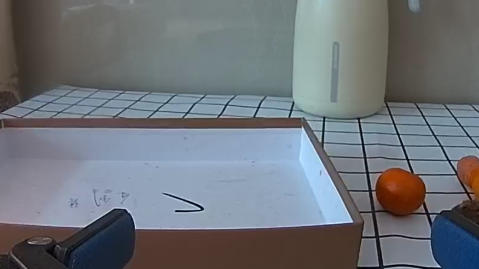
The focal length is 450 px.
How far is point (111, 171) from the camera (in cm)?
42.4
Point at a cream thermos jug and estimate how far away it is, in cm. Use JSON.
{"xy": [343, 8], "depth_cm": 58.3}
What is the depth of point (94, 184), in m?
0.398
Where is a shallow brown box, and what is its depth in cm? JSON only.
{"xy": [236, 204], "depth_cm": 37.9}
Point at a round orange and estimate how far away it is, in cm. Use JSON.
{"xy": [400, 190], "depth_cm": 35.5}
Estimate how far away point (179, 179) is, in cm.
41.8
